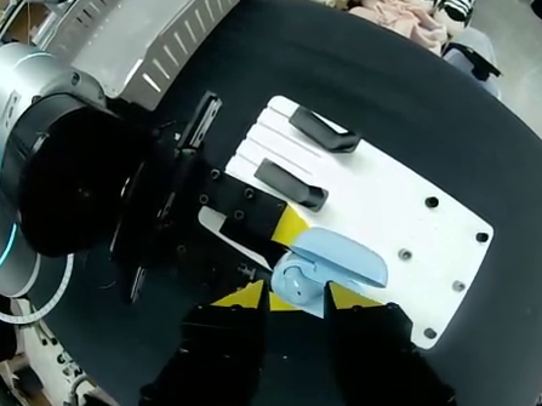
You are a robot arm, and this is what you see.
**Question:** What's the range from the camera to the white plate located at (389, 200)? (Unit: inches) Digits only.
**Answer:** 9.2

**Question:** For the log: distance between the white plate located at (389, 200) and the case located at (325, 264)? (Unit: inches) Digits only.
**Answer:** 6.1

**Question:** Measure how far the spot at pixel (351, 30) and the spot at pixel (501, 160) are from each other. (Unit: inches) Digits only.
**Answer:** 10.2

